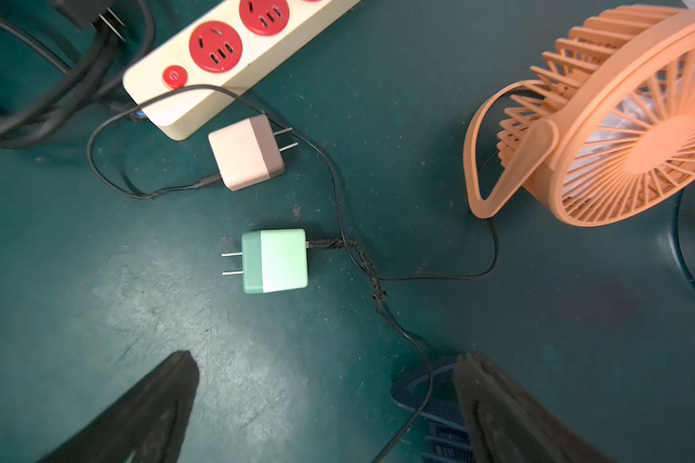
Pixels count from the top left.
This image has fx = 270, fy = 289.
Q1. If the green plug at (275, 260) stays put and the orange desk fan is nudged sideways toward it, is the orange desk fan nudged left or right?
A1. Left.

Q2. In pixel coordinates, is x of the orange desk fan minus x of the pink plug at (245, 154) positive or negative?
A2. Positive.

